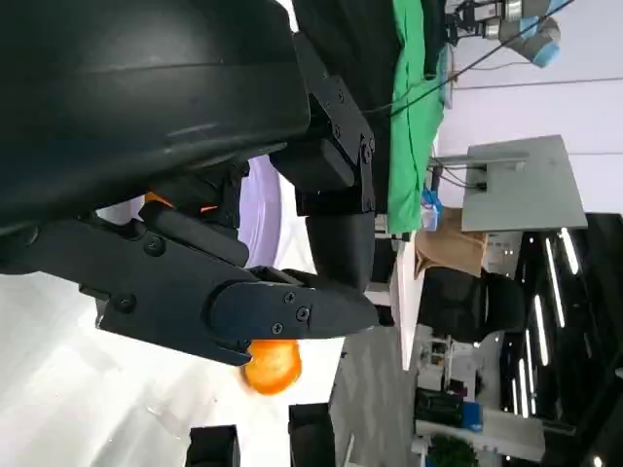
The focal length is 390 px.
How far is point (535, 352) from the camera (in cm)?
554.0
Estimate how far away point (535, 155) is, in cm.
136.0
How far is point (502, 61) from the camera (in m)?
1.796
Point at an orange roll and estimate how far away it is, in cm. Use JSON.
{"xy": [271, 365], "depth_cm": 38.7}
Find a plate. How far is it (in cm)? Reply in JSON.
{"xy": [265, 204], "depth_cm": 40.5}
